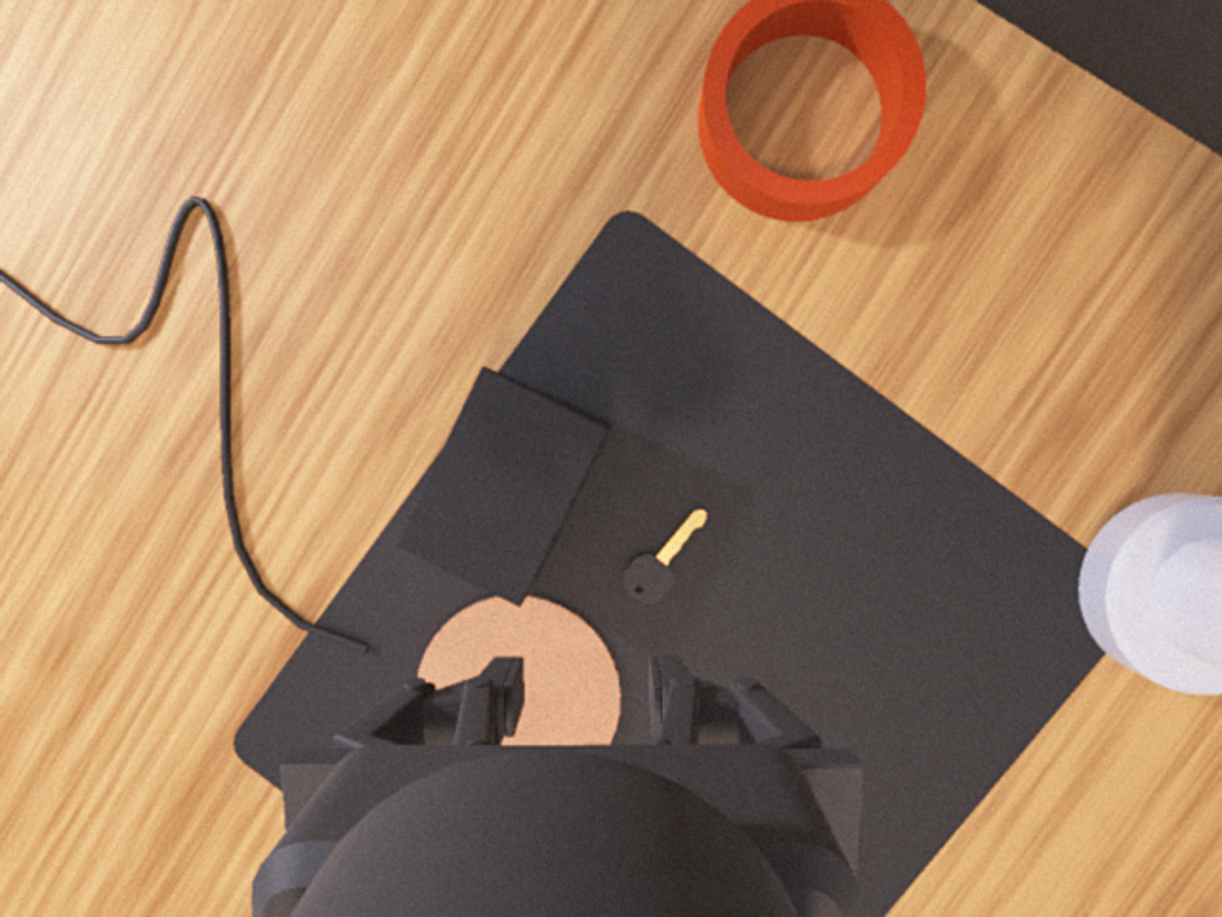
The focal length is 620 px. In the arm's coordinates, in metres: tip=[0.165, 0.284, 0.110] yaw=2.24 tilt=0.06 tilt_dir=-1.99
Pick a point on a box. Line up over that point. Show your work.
Box: pixel (503, 486)
Where the gripper would land: (609, 567)
Error right in the picture ≈ -0.044 m
Error up in the picture ≈ 0.045 m
Picture right, in the arm's axes = (cos(yaw), sin(yaw)) = (cos(2.24), sin(2.24)) = (-0.620, 0.784)
Picture up, in the arm's axes = (-sin(yaw), cos(yaw)) = (-0.784, -0.620)
Move = error right × picture right + error up × picture up = -0.044 × (-0.620, 0.784) + 0.045 × (-0.784, -0.620) = (-0.008, -0.062) m
Target = tip + move = (0.165, 0.284) + (-0.008, -0.062) = (0.157, 0.222) m
Length of the move = √((-0.008)² + (-0.062)²) = 0.063 m
Lined up before moving (within 0.02 m)? 0.063 ≥ 0.02, so no
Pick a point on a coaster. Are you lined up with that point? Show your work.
Coaster: pixel (554, 660)
Where the gripper would land: (609, 567)
Error right in the picture ≈ -0.028 m
Error up in the picture ≈ -0.045 m
Picture right, in the arm's axes = (cos(yaw), sin(yaw)) = (cos(2.24), sin(2.24)) = (-0.620, 0.784)
Picture up, in the arm's axes = (-sin(yaw), cos(yaw)) = (-0.784, -0.620)
Move = error right × picture right + error up × picture up = -0.028 × (-0.620, 0.784) + (-0.045) × (-0.784, -0.620) = (0.053, 0.006) m
Target = tip + move = (0.165, 0.284) + (0.053, 0.006) = (0.218, 0.290) m
Length of the move = √(0.053² + 0.006²) = 0.053 m
Lined up (within 0.02 m)? 0.053 ≥ 0.02, so no
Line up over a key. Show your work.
Key: pixel (655, 566)
Where the gripper would land: (609, 567)
Error right in the picture ≈ 0.023 m
Error up in the picture ≈ 0.001 m
Picture right, in the arm's axes = (cos(yaw), sin(yaw)) = (cos(2.24), sin(2.24)) = (-0.620, 0.784)
Picture up, in the arm's axes = (-sin(yaw), cos(yaw)) = (-0.784, -0.620)
Move = error right × picture right + error up × picture up = 0.023 × (-0.620, 0.784) + 0.001 × (-0.784, -0.620) = (-0.015, 0.017) m
Target = tip + move = (0.165, 0.284) + (-0.015, 0.017) = (0.150, 0.301) m
Length of the move = √((-0.015)² + 0.017²) = 0.023 m
Lined up before moving (within 0.02 m)? 0.023 ≥ 0.02, so no
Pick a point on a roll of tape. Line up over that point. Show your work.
Roll of tape: pixel (867, 44)
Where the gripper would land: (609, 567)
Error right in the picture ≈ 0.119 m
Error up in the picture ≈ 0.240 m
Picture right, in the arm's axes = (cos(yaw), sin(yaw)) = (cos(2.24), sin(2.24)) = (-0.620, 0.784)
Picture up, in the arm's axes = (-sin(yaw), cos(yaw)) = (-0.784, -0.620)
Move = error right × picture right + error up × picture up = 0.119 × (-0.620, 0.784) + 0.240 × (-0.784, -0.620) = (-0.262, -0.056) m
Target = tip + move = (0.165, 0.284) + (-0.262, -0.056) = (-0.097, 0.228) m
Length of the move = √((-0.262)² + (-0.056)²) = 0.268 m
Lined up before moving (within 0.02 m)? 0.268 ≥ 0.02, so no
